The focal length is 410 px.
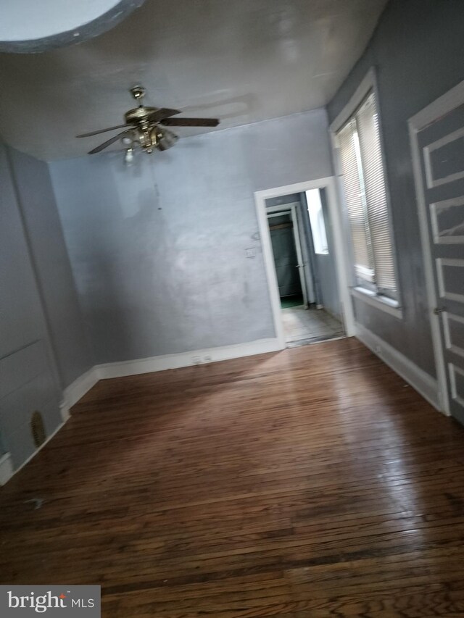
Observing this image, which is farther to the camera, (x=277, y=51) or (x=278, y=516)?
(x=277, y=51)

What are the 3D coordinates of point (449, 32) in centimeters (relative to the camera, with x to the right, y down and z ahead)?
(123, -156, 231)

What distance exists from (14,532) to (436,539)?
8.47 feet

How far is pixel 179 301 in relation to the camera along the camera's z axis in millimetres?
5781

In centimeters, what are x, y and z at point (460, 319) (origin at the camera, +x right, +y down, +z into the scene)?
(149, 7, 267)

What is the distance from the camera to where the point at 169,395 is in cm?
482

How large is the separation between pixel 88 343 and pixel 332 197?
13.1ft

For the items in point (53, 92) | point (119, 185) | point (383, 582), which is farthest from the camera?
point (119, 185)

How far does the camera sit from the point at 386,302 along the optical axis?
4113 millimetres

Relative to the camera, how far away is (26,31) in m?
1.39

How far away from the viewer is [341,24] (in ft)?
10.4

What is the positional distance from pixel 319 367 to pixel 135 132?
3.14 meters

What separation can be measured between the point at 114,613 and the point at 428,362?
8.99ft

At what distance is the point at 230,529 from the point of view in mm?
2363

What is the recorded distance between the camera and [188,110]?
4406mm

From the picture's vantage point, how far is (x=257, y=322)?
579 centimetres

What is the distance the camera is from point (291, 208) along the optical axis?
865cm

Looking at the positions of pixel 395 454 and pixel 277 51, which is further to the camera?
pixel 277 51

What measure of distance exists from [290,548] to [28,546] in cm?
165

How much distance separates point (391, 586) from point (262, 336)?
410cm

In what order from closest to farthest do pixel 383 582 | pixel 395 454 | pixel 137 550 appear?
pixel 383 582, pixel 137 550, pixel 395 454

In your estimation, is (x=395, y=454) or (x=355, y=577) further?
(x=395, y=454)

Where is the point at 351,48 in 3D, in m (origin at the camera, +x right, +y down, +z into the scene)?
(1.07, -2.32, 3.65)
